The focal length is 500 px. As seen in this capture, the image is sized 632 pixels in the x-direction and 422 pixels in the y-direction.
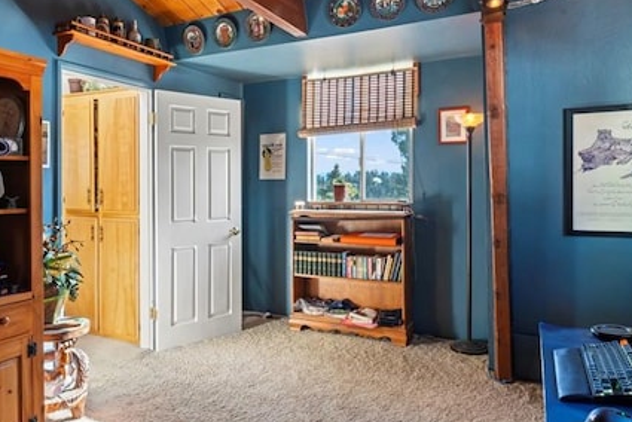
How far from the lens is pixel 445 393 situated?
308cm

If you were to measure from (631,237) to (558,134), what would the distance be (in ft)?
2.31

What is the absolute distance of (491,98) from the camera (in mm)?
3105

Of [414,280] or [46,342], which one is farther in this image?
[414,280]

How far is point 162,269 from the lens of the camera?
386 cm

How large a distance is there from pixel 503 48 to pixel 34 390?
318 cm

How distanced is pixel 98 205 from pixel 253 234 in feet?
4.94

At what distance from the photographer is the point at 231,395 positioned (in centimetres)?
301

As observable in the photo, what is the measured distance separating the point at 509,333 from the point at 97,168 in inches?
133

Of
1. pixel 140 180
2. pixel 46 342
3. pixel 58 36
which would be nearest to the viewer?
pixel 46 342

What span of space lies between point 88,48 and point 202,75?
3.93ft

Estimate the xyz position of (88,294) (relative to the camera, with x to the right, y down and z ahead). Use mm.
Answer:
(-1982, 727, 4299)

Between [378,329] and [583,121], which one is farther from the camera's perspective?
[378,329]

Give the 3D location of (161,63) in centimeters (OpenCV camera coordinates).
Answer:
(-121, -116, 381)

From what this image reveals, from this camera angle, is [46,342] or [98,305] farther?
[98,305]

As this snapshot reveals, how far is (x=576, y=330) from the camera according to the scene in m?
1.86

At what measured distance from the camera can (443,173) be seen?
13.5ft

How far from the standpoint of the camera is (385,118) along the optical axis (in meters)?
4.25

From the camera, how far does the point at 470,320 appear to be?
402 centimetres

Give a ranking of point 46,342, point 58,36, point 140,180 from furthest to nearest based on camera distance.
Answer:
point 140,180, point 58,36, point 46,342

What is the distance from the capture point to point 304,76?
457 centimetres

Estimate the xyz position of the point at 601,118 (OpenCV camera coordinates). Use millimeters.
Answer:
(1643, -540, 2926)

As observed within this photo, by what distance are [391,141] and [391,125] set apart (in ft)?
0.61
